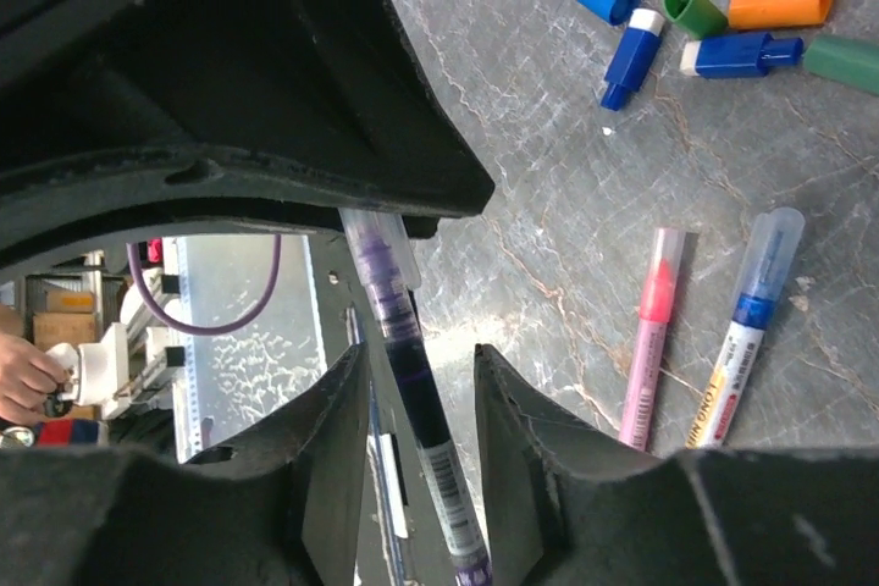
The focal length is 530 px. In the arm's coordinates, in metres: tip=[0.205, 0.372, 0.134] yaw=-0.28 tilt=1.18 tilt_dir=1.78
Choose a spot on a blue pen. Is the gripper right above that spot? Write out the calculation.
Blue pen: pixel (778, 228)
Spot straight below the gripper: (637, 344)
Error right in the image ≈ 0.058 m
Error up in the image ≈ 0.043 m
Image right, in the arm's axes = (cos(yaw), sin(yaw)) = (cos(-0.28), sin(-0.28)) = (0.961, -0.276)
Image up, in the arm's axes = (-sin(yaw), cos(yaw)) = (0.276, 0.961)
Move = error right · image right + error up · image up = 0.058 · (0.961, -0.276) + 0.043 · (0.276, 0.961) = (0.068, 0.025) m
New position = tip + move = (0.205, 0.372) + (0.068, 0.025) = (0.273, 0.397) m
Length of the move = √(0.068² + 0.025²) = 0.072 m
Lined up (within 0.02 m)? 0.072 ≥ 0.02, so no
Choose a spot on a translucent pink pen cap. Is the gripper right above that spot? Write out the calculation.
Translucent pink pen cap: pixel (665, 256)
Spot straight below the gripper: (637, 344)
Error right in the image ≈ 0.019 m
Error up in the image ≈ 0.037 m
Image right, in the arm's axes = (cos(yaw), sin(yaw)) = (cos(-0.28), sin(-0.28)) = (0.961, -0.276)
Image up, in the arm's axes = (-sin(yaw), cos(yaw)) = (0.276, 0.961)
Move = error right · image right + error up · image up = 0.019 · (0.961, -0.276) + 0.037 · (0.276, 0.961) = (0.028, 0.030) m
New position = tip + move = (0.205, 0.372) + (0.028, 0.030) = (0.233, 0.402) m
Length of the move = √(0.028² + 0.030²) = 0.041 m
Lined up (within 0.02 m)? 0.041 ≥ 0.02, so no
